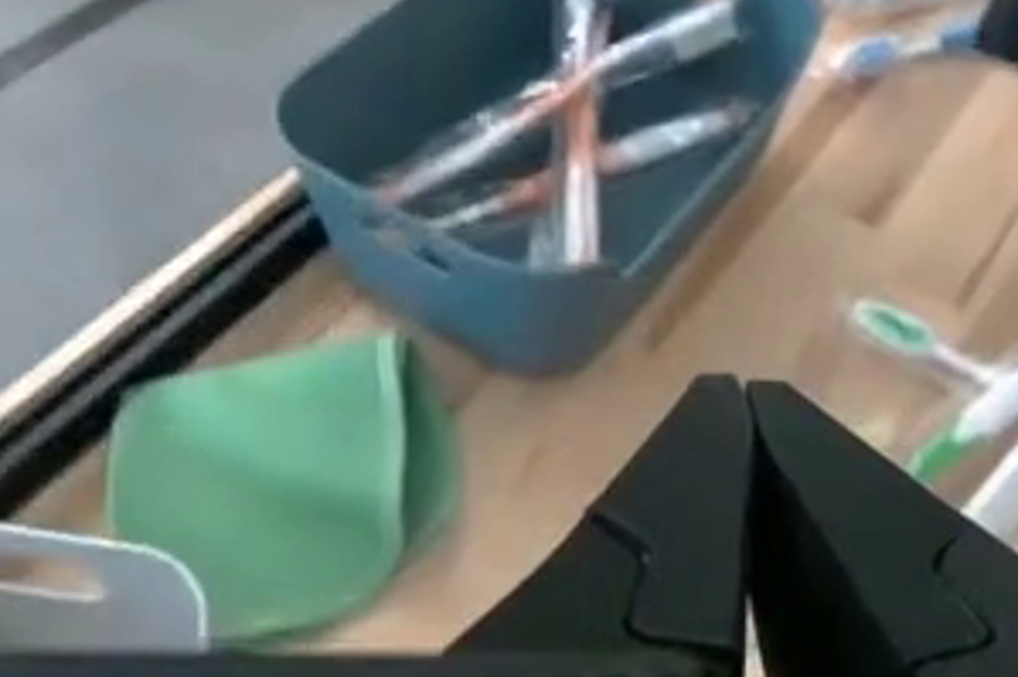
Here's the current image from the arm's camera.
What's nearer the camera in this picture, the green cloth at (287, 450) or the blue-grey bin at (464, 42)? The green cloth
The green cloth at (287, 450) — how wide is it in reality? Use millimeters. 111mm
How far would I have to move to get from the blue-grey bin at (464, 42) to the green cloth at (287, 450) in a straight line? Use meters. 0.194m
